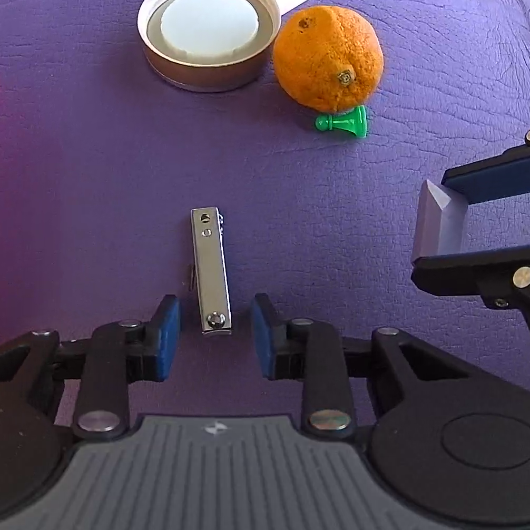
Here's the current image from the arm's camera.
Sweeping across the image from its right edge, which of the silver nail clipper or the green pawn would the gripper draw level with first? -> the green pawn
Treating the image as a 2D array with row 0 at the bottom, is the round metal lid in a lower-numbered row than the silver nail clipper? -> no
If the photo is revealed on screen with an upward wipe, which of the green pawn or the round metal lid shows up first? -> the green pawn
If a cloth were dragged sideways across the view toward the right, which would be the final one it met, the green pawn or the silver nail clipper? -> the green pawn
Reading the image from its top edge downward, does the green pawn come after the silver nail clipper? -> no
